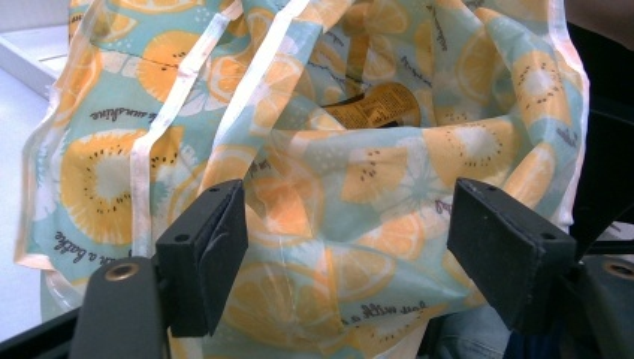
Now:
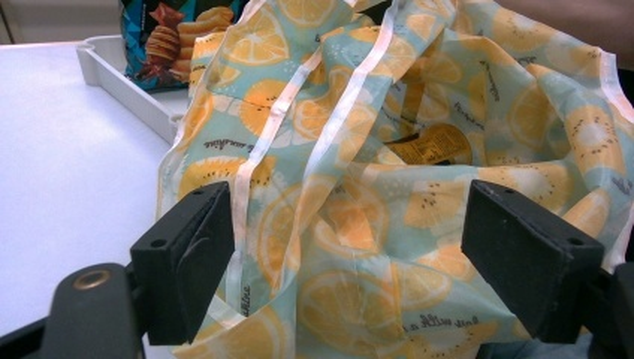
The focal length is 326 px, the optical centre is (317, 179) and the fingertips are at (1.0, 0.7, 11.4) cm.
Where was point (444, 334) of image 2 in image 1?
[391, 319]
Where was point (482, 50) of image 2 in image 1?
out of view
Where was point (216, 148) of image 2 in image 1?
[107, 120]
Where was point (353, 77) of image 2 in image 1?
[275, 22]
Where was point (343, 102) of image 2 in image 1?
[261, 53]
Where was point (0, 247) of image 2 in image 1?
out of view
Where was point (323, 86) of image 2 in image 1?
[246, 38]
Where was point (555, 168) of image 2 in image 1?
[502, 124]
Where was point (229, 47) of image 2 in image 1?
out of view
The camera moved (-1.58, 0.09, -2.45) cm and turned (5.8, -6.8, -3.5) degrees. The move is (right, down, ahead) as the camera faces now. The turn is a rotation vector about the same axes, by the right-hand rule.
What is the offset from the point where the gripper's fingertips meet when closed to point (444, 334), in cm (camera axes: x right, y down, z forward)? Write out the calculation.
Match in image 1: (391, 319)
Lens distortion: small
Corrected for the turn = (391, 319) rotated by (-5.8, 6.8, 3.5) degrees = (427, 372)
Disparity in y = 372 − 334 = 38 px
Pixels from centre = 372 − 179 = 193 px
Depth = (focal length × move down − pixels from centre × move ahead) ÷ disparity = (326 × 0.09 − 193 × (-2.45)) ÷ 38 = (29.34 − (-472.85)) ÷ 38 = 502.19 ÷ 38 = 13.2 cm
Right of the camera = (x − centre x) × depth ÷ focal length = (444 − 317) × 13.2 ÷ 326 = 5.1 cm
Down from the camera = (y − centre y) × depth ÷ focal length = (334 − 179) × 13.2 ÷ 326 = 6.3 cm
From the fingertips = (right, down, depth) − fingertips = (5.1, 6.3, 13.2) − (1.0, 0.7, 11.4) = (4.1, 5.6, 1.8) cm
Between the fingers? no
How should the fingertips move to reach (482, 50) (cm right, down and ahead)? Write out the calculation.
Match in image 1: out of view, so can't triangulate
Depth by eye ≈ 21.1 cm
Right of the camera ≈ 10.8 cm
Down from the camera ≈ -8.5 cm
From the fingertips = (right, down, depth) − fingertips = (10.8, -8.5, 21.1) − (1.0, 0.7, 11.4) = (9.8, -9.2, 9.7) cm
Between the fingers? no
